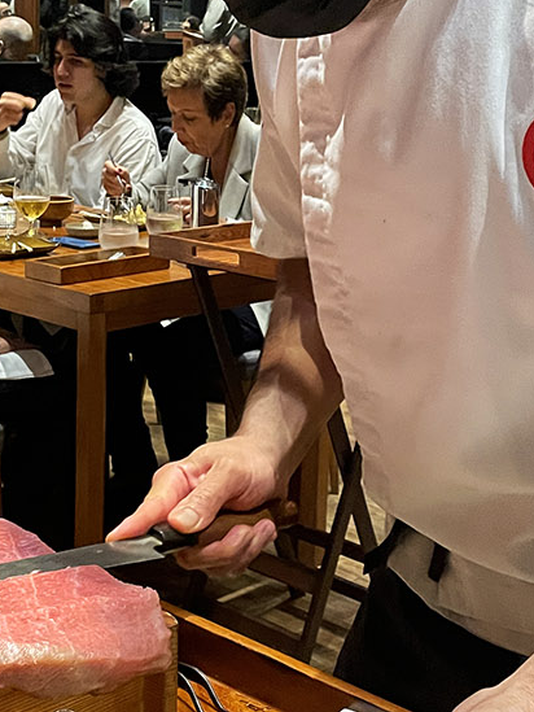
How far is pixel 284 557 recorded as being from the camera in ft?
11.5

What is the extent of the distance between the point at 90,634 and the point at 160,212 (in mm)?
2817

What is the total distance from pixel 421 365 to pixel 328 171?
21 cm

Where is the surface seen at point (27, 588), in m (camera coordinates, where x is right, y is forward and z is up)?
(-0.19, 1.02, -0.18)

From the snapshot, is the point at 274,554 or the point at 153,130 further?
the point at 153,130

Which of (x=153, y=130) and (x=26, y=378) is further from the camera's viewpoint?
(x=153, y=130)

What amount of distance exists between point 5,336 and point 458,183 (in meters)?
3.30

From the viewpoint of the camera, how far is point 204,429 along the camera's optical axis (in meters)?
4.07

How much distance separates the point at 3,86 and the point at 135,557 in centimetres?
685

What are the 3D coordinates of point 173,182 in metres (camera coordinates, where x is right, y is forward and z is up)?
(-0.32, 4.45, 0.60)

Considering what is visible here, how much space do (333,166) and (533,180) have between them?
0.76ft

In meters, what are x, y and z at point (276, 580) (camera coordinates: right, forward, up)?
(0.02, 3.46, -0.58)

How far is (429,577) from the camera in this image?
1279 mm

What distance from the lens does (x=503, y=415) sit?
111cm

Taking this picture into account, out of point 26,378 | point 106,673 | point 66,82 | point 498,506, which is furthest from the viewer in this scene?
point 66,82

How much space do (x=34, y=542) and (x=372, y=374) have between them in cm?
34

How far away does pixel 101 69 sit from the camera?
4.83 meters

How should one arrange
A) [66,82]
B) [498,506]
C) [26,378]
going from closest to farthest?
[498,506] → [26,378] → [66,82]

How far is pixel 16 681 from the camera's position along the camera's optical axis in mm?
934

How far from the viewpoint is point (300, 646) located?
122 inches

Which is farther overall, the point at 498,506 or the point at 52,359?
the point at 52,359

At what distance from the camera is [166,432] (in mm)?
4057

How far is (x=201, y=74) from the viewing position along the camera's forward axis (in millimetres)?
3898
